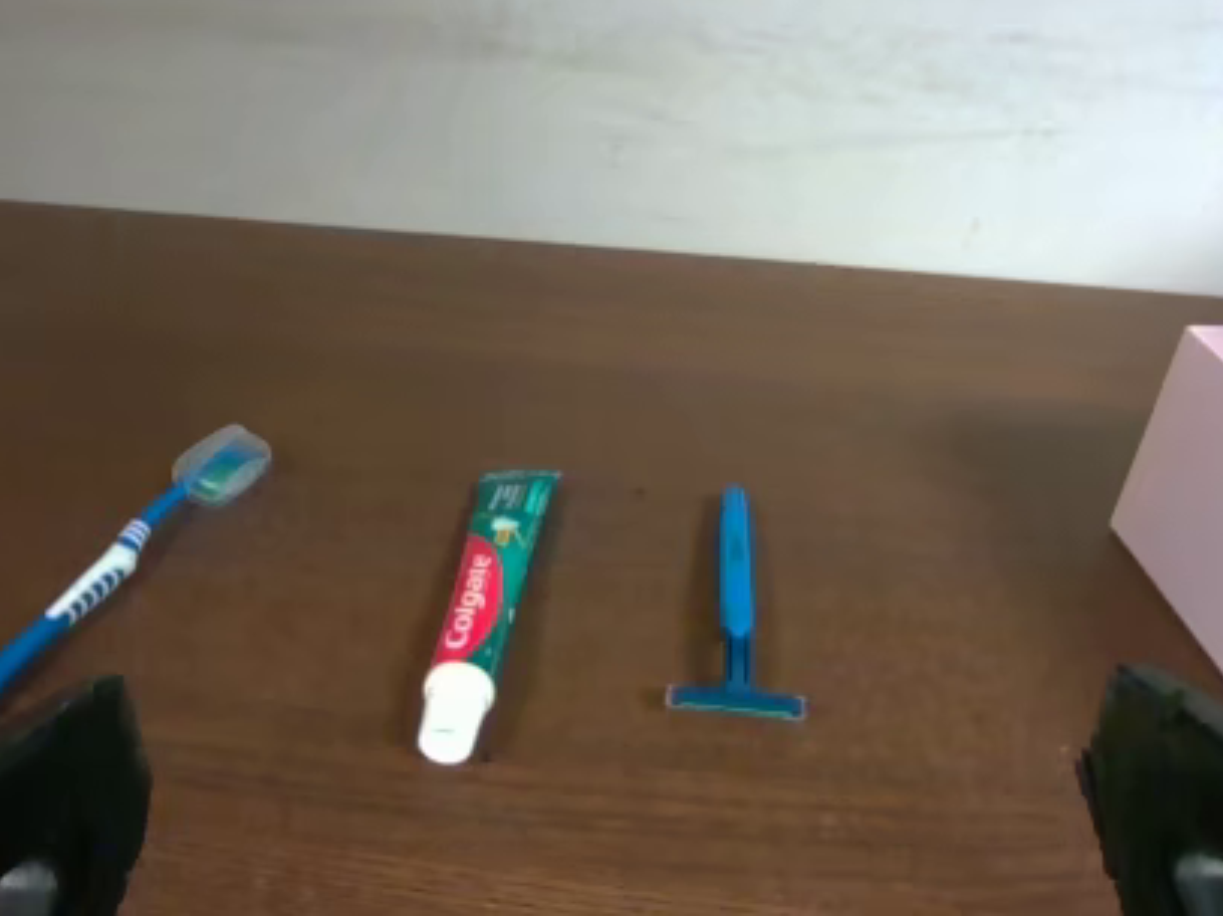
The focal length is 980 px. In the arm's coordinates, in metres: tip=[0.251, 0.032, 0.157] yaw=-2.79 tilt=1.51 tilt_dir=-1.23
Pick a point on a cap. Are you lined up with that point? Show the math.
Cap: at (459, 691)
Going straight down, the gripper lands: below the image
Offset right in the image ≈ -0.041 m
Offset up in the image ≈ 0.136 m
Image right, in the arm's axes = (cos(yaw), sin(yaw)) = (cos(-2.79), sin(-2.79)) = (-0.939, -0.344)
Image up, in the arm's axes = (-sin(yaw), cos(yaw)) = (0.344, -0.939)
Move = offset right · image right + offset up · image up = -0.041 · (-0.939, -0.344) + 0.136 · (0.344, -0.939) = (0.085, -0.114) m
Target = tip + move = (0.251, 0.032) + (0.085, -0.114) = (0.336, -0.082) m
Distance to move = √(0.085² + (-0.114)²) = 0.142 m
Lined up (within 0.02 m)? 0.142 ≥ 0.02, so no
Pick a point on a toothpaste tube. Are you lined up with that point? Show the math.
Toothpaste tube: at (513, 492)
Going straight down, the gripper lands: below the image
Offset right in the image ≈ -0.035 m
Offset up in the image ≈ 0.241 m
Image right, in the arm's axes = (cos(yaw), sin(yaw)) = (cos(-2.79), sin(-2.79)) = (-0.939, -0.344)
Image up, in the arm's axes = (-sin(yaw), cos(yaw)) = (0.344, -0.939)
Move = offset right · image right + offset up · image up = -0.035 · (-0.939, -0.344) + 0.241 · (0.344, -0.939) = (0.116, -0.214) m
Target = tip + move = (0.251, 0.032) + (0.116, -0.214) = (0.367, -0.182) m
Distance to move = √(0.116² + (-0.214)²) = 0.243 m
Lined up (within 0.02 m)? 0.243 ≥ 0.02, so no
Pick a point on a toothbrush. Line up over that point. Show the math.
Toothbrush: at (224, 462)
Going straight down, the gripper lands: below the image
Offset right in the image ≈ -0.153 m
Offset up in the image ≈ 0.256 m
Image right, in the arm's axes = (cos(yaw), sin(yaw)) = (cos(-2.79), sin(-2.79)) = (-0.939, -0.344)
Image up, in the arm's axes = (-sin(yaw), cos(yaw)) = (0.344, -0.939)
Move = offset right · image right + offset up · image up = -0.153 · (-0.939, -0.344) + 0.256 · (0.344, -0.939) = (0.232, -0.188) m
Target = tip + move = (0.251, 0.032) + (0.232, -0.188) = (0.483, -0.156) m
Distance to move = √(0.232² + (-0.188)²) = 0.299 m
Lined up before the move (within 0.02 m)? 0.299 ≥ 0.02, so no
